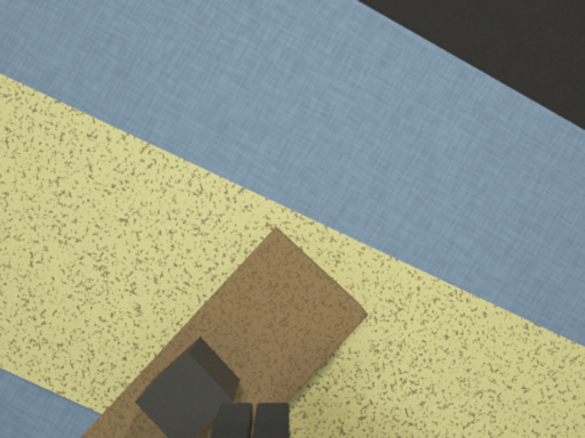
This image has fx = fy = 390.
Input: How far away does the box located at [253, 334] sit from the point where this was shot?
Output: 0.266 m or so.
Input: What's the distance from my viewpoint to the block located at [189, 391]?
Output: Estimated at 0.234 m.
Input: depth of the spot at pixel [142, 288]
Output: The camera is 0.302 m from the spot at pixel [142, 288].
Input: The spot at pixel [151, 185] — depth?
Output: Its depth is about 0.301 m.
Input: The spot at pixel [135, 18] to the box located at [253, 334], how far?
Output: Roughly 0.255 m.
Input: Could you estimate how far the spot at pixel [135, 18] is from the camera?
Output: It's 0.302 m away.
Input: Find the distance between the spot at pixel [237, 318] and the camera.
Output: Estimated at 0.265 m.
